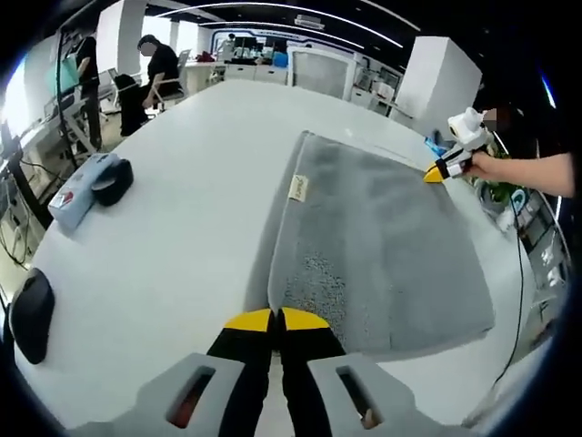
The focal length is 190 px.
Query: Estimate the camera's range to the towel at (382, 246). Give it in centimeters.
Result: About 17.7cm.
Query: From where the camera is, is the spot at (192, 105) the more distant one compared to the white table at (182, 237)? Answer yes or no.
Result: Yes.
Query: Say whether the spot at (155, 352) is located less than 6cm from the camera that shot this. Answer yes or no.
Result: No.
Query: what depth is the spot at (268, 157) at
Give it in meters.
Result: About 0.259m.
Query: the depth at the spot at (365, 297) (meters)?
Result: About 0.137m.
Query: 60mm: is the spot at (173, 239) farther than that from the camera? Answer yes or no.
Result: Yes.
